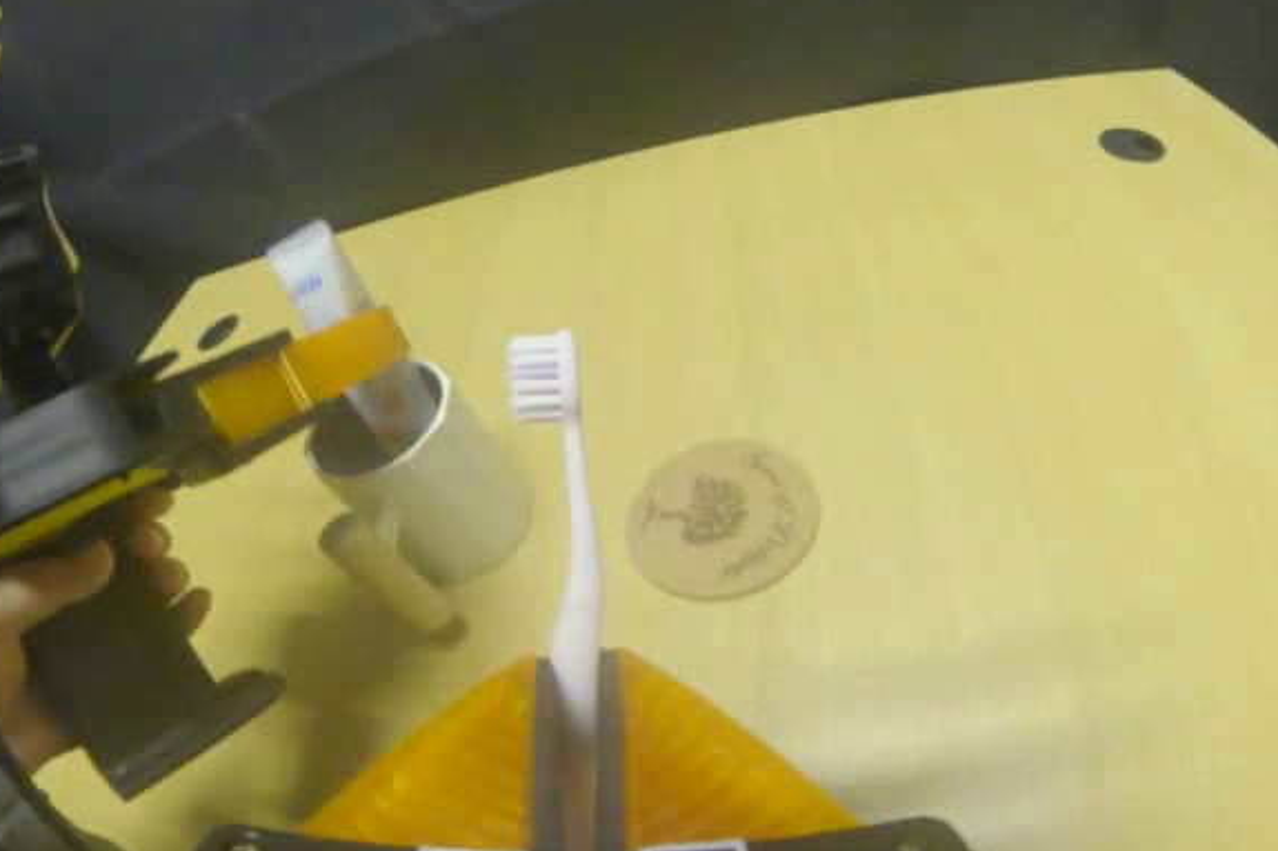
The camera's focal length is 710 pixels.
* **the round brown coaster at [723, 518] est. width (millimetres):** 77
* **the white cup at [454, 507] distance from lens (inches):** 10.5
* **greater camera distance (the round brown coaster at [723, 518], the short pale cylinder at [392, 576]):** round brown coaster
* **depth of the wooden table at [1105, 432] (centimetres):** 23.7
